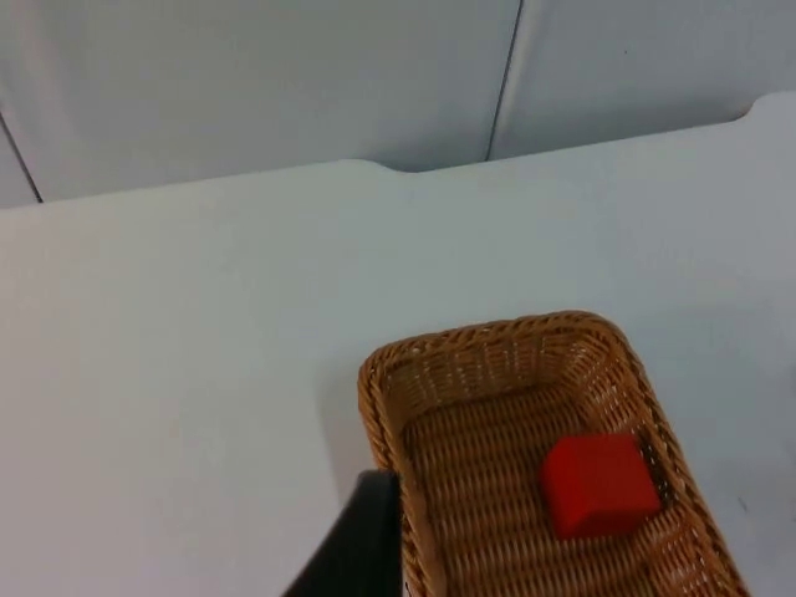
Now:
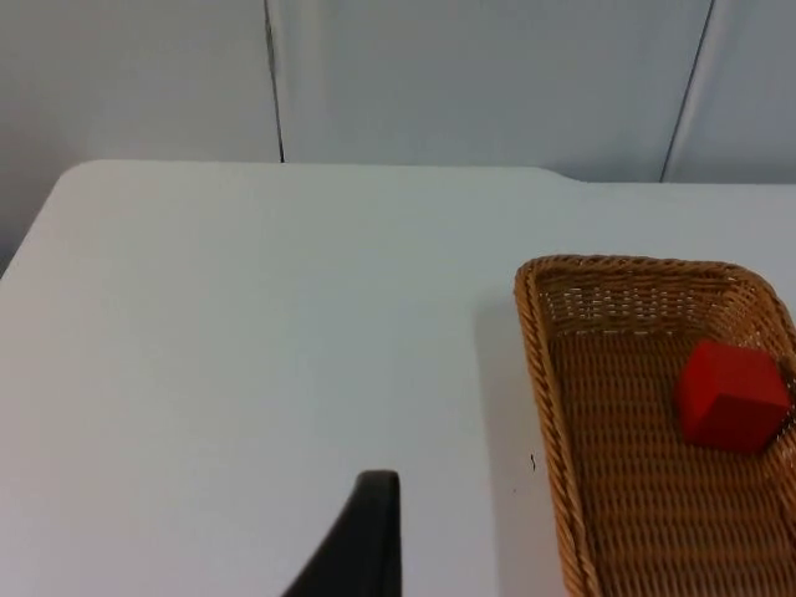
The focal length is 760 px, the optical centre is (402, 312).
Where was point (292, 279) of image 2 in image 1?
[87, 393]
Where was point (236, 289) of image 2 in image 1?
[17, 426]
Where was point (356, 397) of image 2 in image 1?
[197, 559]
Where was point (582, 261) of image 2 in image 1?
[429, 344]
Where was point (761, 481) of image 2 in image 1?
[635, 567]
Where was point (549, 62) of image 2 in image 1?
[347, 51]
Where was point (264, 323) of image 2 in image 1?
[63, 474]
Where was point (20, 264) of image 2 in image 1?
out of view
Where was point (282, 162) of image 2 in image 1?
[38, 202]
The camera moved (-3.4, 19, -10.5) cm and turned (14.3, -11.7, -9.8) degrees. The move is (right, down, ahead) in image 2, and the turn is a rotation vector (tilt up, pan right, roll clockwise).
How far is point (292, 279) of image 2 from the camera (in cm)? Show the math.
Same point in image 1: (87, 393)
Lens distortion: small
With the camera's turn undone = (87, 393) rotated by (-14.3, 11.7, 9.8) degrees = (221, 540)
Parallax in y = 540 - 279 = 261 px
Pixels from centre = 540 - 312 = 228 px
Depth = (focal length * move down - pixels from centre * move ahead) / parallax = (760 * 19 - 228 * (-10.5)) / 261 = (14440 - (-2394)) / 261 = 16834 / 261 = 64.5 cm
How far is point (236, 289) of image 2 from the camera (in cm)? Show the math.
Same point in image 1: (17, 426)
Lens distortion: small
With the camera's turn undone = (17, 426) rotated by (-14.3, 11.7, 9.8) degrees = (151, 558)
Parallax in y = 558 - 289 = 269 px
Pixels from centre = 558 - 312 = 246 px
Depth = (focal length * move down - pixels from centre * move ahead) / parallax = (760 * 19 - 246 * (-10.5)) / 269 = (14440 - (-2583)) / 269 = 17023 / 269 = 63.3 cm
